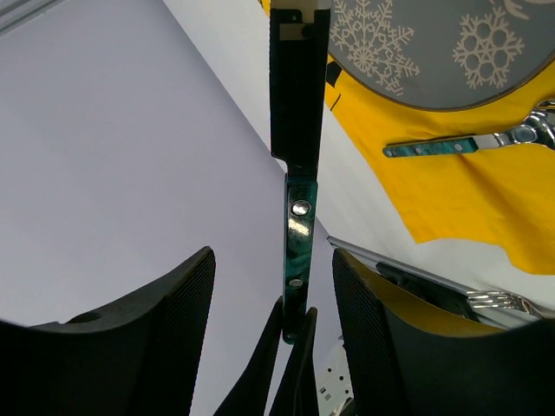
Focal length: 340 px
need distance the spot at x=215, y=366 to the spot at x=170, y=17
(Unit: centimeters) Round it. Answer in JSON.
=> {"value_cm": 75}
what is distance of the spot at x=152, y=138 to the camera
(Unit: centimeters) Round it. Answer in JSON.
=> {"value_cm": 69}
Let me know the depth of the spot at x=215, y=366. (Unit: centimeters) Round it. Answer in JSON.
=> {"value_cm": 76}
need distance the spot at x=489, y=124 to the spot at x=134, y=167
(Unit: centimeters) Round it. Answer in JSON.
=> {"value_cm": 63}
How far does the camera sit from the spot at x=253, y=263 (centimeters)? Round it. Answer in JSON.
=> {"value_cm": 77}
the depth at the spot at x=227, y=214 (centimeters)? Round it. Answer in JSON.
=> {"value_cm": 74}
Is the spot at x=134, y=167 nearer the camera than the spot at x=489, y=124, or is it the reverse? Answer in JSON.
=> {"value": "spot at x=489, y=124"}
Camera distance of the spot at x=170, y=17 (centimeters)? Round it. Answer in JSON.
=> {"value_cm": 68}
